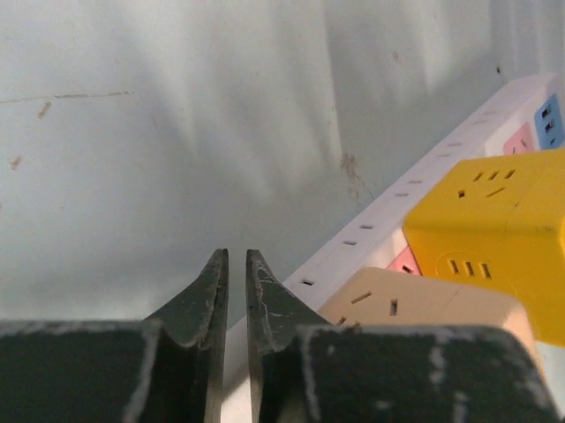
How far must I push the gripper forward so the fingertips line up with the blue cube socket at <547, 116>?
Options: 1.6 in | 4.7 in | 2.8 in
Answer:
4.7 in
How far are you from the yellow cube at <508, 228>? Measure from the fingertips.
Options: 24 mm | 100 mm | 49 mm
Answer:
100 mm
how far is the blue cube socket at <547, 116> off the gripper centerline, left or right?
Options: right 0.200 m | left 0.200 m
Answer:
right 0.200 m
